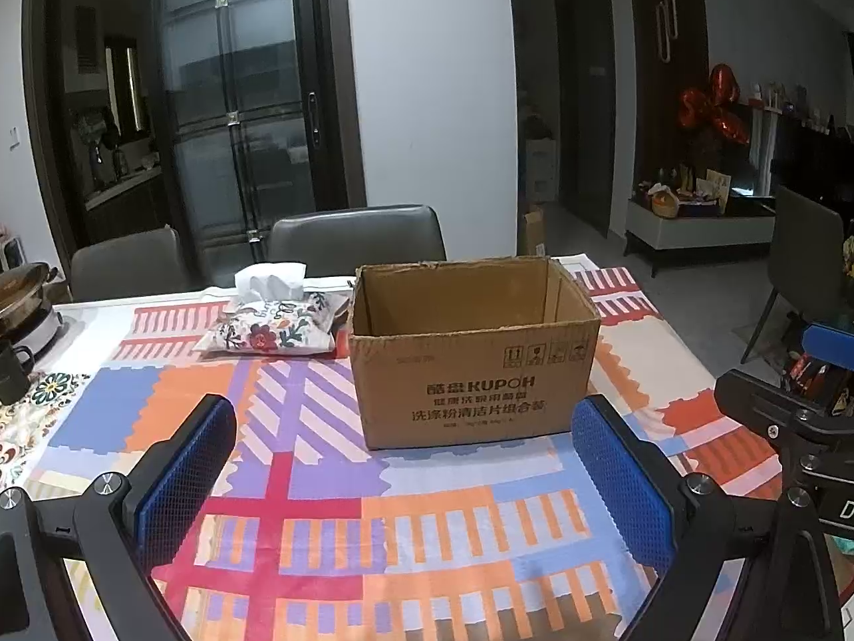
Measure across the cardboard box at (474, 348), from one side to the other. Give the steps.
Real size ≈ 20.3 cm
Edges: (470, 262), (480, 441)
Size in the image = √((480 − 470)² + (441 − 262)²) = 179 px
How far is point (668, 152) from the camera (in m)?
2.194
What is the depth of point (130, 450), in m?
0.403
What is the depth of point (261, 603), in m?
0.251
